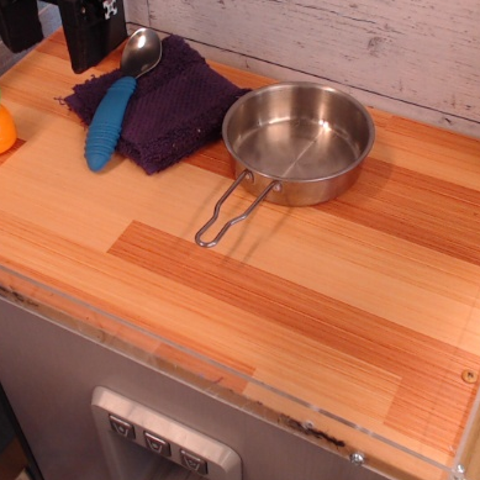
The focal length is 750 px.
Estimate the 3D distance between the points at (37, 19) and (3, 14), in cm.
2.9
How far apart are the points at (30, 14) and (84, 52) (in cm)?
6.6
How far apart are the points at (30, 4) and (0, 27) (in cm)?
2.4
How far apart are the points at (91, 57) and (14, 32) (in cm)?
5.8
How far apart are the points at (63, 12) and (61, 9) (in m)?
0.002
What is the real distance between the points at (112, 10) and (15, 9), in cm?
7.8
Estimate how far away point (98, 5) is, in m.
0.414
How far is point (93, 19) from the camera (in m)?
0.426
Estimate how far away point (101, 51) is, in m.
0.454
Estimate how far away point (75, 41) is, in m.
0.428
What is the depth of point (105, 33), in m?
0.446
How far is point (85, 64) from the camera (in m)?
0.440
